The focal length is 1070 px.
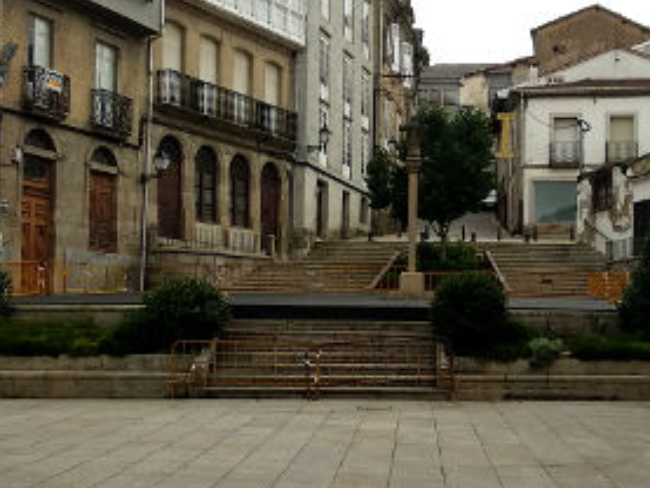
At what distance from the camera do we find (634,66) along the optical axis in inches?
1900

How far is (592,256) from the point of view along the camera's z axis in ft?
112

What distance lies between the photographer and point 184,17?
36.0 meters

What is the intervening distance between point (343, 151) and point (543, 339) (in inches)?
1133

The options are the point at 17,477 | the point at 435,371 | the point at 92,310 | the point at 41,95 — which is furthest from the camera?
the point at 41,95

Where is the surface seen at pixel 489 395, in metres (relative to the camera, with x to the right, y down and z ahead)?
(2.63, 2.42, 16.96)

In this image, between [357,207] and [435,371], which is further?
[357,207]

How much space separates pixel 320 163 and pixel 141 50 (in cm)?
1046

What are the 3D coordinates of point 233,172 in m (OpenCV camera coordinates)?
(-3.04, -2.43, 37.84)

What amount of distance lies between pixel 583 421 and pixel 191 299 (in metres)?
7.56

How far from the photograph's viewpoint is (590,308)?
20600 mm

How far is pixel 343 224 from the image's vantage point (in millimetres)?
45443

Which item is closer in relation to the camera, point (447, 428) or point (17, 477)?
point (17, 477)

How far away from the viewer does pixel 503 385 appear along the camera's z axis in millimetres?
17098

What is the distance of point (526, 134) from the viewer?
4802cm

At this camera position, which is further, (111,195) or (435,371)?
(111,195)

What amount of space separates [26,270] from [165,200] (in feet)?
22.3

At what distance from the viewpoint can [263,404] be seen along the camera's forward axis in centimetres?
1613

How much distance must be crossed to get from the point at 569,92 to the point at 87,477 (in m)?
40.5

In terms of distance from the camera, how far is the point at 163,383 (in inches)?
685

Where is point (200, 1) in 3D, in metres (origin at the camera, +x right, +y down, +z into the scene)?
(-3.88, -7.79, 35.93)

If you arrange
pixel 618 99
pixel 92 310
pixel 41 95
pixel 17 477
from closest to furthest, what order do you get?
pixel 17 477 < pixel 92 310 < pixel 41 95 < pixel 618 99

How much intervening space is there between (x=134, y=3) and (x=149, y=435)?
73.3 ft
